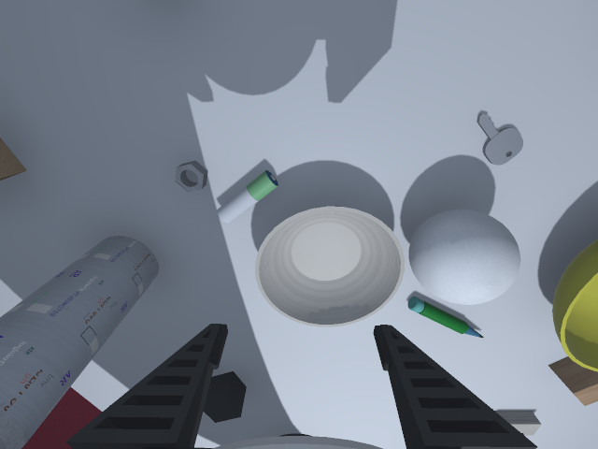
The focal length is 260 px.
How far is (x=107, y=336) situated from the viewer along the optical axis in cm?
17.4

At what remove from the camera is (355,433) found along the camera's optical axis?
0.36 m

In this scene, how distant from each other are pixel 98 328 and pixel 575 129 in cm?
33.9

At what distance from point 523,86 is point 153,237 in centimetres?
29.0

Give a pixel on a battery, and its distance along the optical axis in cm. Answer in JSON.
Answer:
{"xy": [248, 196], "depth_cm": 18.9}

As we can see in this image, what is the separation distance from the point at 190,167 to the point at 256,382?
0.865ft

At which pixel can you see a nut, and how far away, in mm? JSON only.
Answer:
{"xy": [186, 181], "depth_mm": 194}

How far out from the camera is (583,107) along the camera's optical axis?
0.17 m

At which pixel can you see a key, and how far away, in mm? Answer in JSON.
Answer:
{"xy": [499, 141], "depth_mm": 179}

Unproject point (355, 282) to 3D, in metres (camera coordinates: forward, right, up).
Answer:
(0.229, 0.050, -0.050)

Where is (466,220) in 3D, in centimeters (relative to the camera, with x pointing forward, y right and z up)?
(16.6, 10.7, 0.3)

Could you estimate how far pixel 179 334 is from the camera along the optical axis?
27.6 cm

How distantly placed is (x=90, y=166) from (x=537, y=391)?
518 mm

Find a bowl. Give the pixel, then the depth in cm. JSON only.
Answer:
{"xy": [330, 267], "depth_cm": 22.8}

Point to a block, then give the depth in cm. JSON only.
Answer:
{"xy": [225, 398], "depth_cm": 27.7}

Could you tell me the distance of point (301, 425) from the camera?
355mm

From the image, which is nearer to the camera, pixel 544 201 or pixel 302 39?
pixel 302 39

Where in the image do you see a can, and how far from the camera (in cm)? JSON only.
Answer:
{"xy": [65, 330], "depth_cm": 14.5}

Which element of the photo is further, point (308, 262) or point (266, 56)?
point (308, 262)

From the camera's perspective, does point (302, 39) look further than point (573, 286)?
No

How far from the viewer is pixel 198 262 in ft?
0.77

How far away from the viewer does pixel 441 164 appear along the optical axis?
0.19 m

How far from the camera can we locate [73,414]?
5.191 ft
